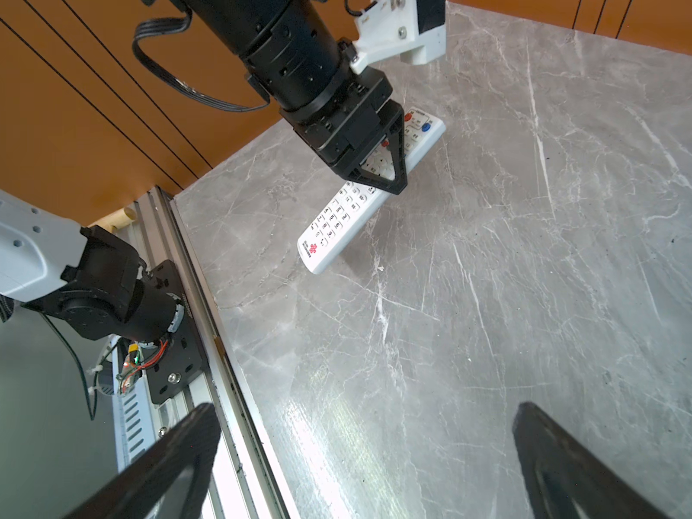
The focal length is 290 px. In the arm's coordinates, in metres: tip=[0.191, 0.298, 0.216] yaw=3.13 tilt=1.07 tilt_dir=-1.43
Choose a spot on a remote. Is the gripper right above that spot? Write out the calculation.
Remote: at (355, 202)
Going straight down, the gripper lands at: (426, 442)
Gap right in the image ≈ -0.038 m
Gap up in the image ≈ 0.185 m
Image right, in the arm's axes = (cos(yaw), sin(yaw)) = (cos(3.13), sin(3.13)) = (-1.000, 0.012)
Image up, in the arm's axes = (-sin(yaw), cos(yaw)) = (-0.012, -1.000)
Move = gap right × image right + gap up × image up = -0.038 × (-1.000, 0.012) + 0.185 × (-0.012, -1.000) = (0.036, -0.185) m
Target = tip + move = (0.191, 0.298) + (0.036, -0.185) = (0.227, 0.113) m
Length of the move = √(0.036² + (-0.185)²) = 0.188 m
Lined up (within 0.02 m)? 0.188 ≥ 0.02, so no
